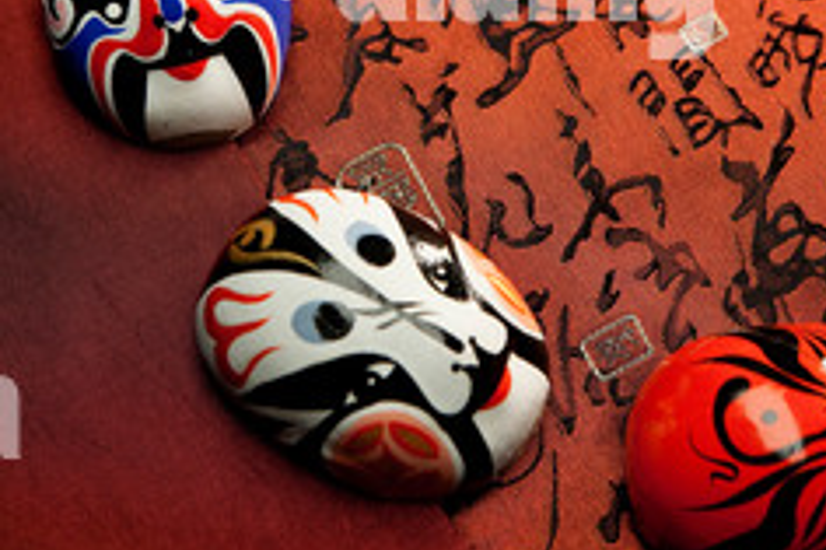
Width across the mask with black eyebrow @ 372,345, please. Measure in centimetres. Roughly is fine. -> ~4 cm.
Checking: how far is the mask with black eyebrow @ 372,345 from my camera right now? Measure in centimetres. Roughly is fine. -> ~35 cm.
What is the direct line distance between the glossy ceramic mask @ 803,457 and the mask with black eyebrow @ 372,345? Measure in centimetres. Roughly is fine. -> ~6 cm.
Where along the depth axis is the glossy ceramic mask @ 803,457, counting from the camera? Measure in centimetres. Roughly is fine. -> ~35 cm.
